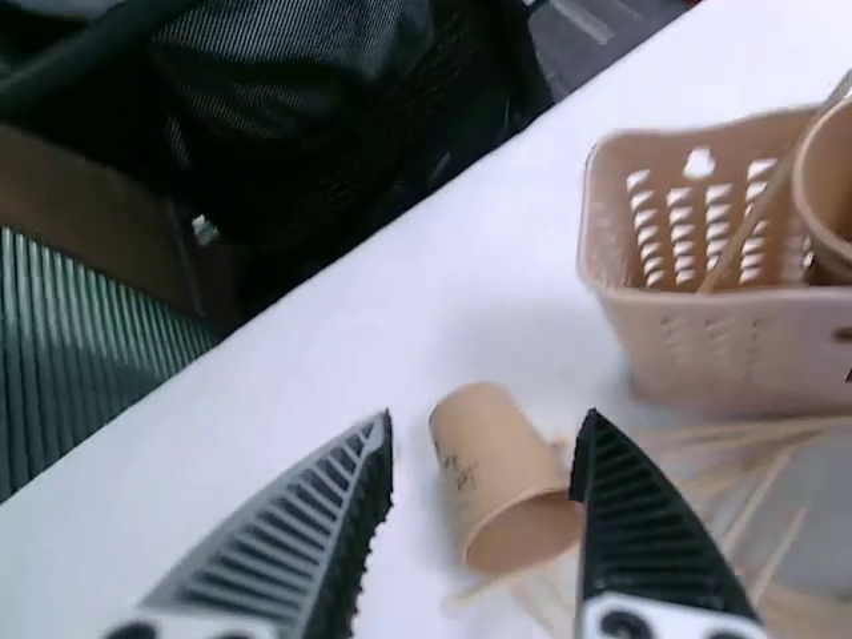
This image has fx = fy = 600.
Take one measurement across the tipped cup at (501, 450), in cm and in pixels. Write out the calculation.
True size: about 10.2 cm
Endpoints: (486, 383), (529, 567)
Apparent size = sqrt((529 - 486)^2 + (567 - 383)^2) = 189 px
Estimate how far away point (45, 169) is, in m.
1.007
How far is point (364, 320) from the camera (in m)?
0.455
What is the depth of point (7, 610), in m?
0.491
